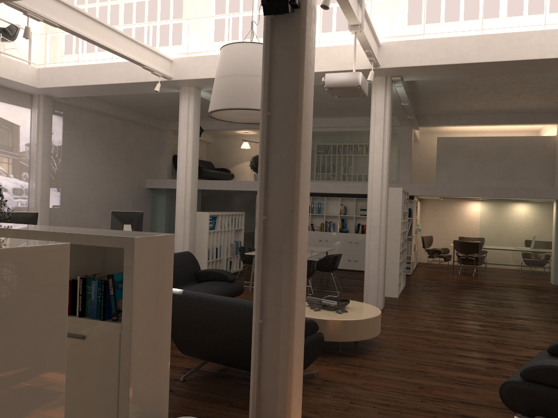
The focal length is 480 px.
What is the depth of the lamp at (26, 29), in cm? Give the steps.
Opposite edges: (28, 17), (26, 39)
Physical span: about 34.9 cm
Span in the image = sqrt((28 - 26)^2 + (39 - 17)^2) = 22 px
Depth = focal length * physical span / span in the image = 480 * 34.9 / 22 = 761.5 cm
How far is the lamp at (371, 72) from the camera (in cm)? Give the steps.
Opposite edges: (373, 64), (368, 81)
Physical span: about 34.6 cm
Span in the image = sqrt((373 - 368)^2 + (81 - 64)^2) = 18 px
Depth = focal length * physical span / span in the image = 480 * 34.6 / 18 = 922.7 cm
